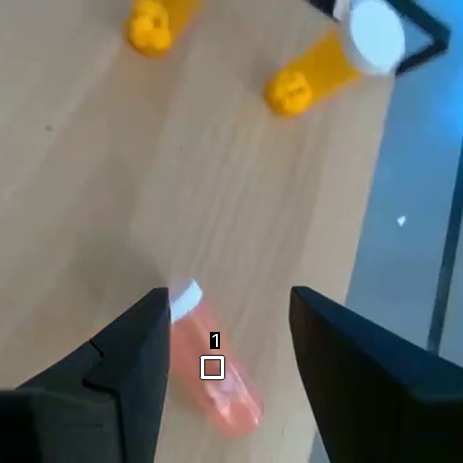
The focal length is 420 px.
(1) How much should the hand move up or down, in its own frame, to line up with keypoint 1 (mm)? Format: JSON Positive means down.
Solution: {"down_mm": 54}
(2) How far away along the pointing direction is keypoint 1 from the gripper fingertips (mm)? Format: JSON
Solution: {"result_mm": 42}
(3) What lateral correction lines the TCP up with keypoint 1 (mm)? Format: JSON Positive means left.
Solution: {"left_mm": 4}
